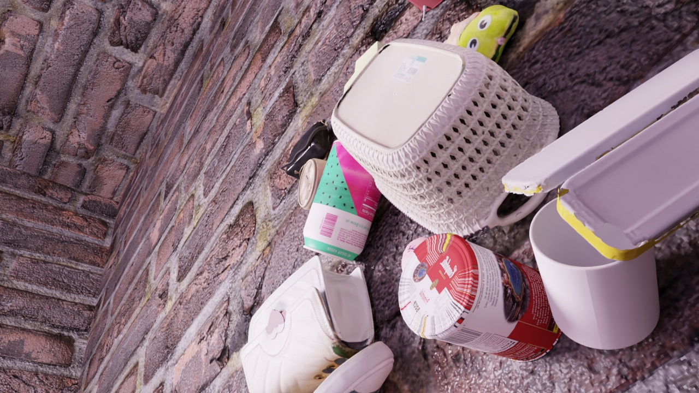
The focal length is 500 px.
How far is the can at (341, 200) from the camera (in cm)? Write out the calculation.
Edge pixels: (340, 142), (306, 248)
Actual size: about 15.7 cm
Size in the image = sqrt((340 - 306)^2 + (248 - 142)^2) = 111 px
Depth = focal length * actual size / size in the image = 500 * 15.7 / 111 = 70.7 cm
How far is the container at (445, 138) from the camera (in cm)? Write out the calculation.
Edge pixels: (332, 128), (559, 128)
Actual size: about 25.1 cm
Size in the image = 559 - 332 = 227 px
Depth = focal length * actual size / size in the image = 500 * 25.1 / 227 = 55.3 cm
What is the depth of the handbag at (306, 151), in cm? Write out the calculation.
Edge pixels: (330, 128), (287, 174)
Actual size: about 11.6 cm
Size in the image = sqrt((330 - 287)^2 + (174 - 128)^2) = 63 px
Depth = focal length * actual size / size in the image = 500 * 11.6 / 63 = 92.1 cm
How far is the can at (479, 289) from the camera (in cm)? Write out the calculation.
Edge pixels: (397, 292), (560, 331)
Actual size: about 14.5 cm
Size in the image = sqrt((560 - 397)^2 + (331 - 292)^2) = 168 px
Depth = focal length * actual size / size in the image = 500 * 14.5 / 168 = 43.2 cm
